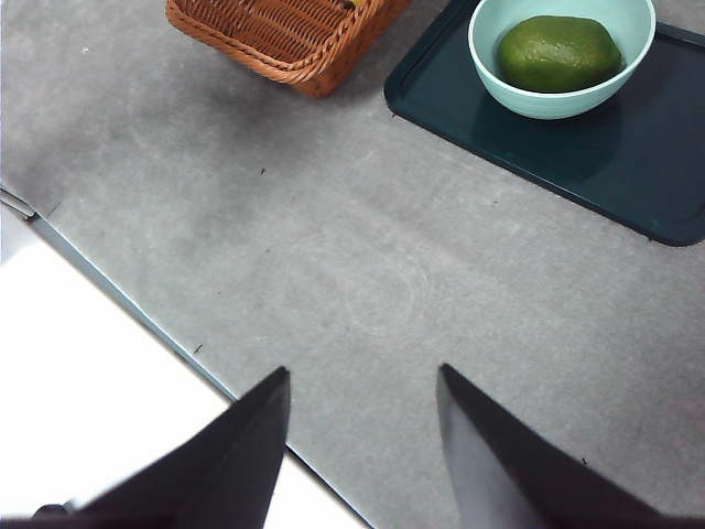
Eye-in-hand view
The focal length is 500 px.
Operator: how far forward along the approach axis is the wicker basket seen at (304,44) relative to the finger tips
[a] 0.40 m
[b] 0.26 m
Robot: [a] 0.40 m
Operator: how far forward along the approach axis is the dark tray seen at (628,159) relative to the finger tips
[a] 0.14 m
[b] 0.25 m
Robot: [b] 0.25 m
Operator: how far forward along the approach axis is the teal bowl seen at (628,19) relative to the finger tips
[a] 0.41 m
[b] 0.27 m
[c] 0.18 m
Robot: [b] 0.27 m
Operator: how far forward along the approach axis is the avocado relative to the finger tips
[a] 0.27 m
[b] 0.41 m
Robot: [a] 0.27 m
Operator: Homework: in the wrist camera image, how far above or below the gripper axis is the teal bowl?
[a] 0.10 m up
[b] 0.10 m down
Robot: [a] 0.10 m up
Operator: Do we move right or left to line up with the dark tray?
[a] left
[b] right
Robot: [b] right
Operator: Quick one: lateral offset from the jaws to the avocado?
[a] 0.13 m to the left
[b] 0.13 m to the right
Robot: [b] 0.13 m to the right
